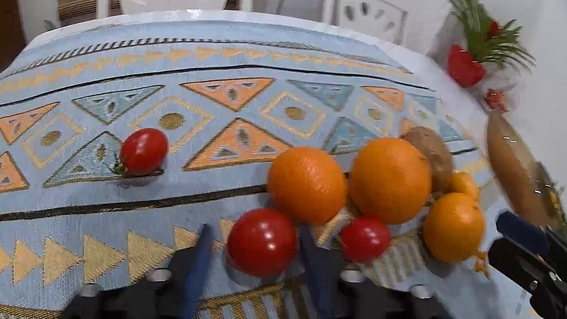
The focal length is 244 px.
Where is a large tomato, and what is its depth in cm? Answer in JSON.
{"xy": [261, 247], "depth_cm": 9.9}
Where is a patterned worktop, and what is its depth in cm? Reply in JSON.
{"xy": [57, 232], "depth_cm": 10.2}
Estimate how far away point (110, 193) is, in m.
0.126
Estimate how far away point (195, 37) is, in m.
0.258
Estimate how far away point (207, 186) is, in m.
0.145
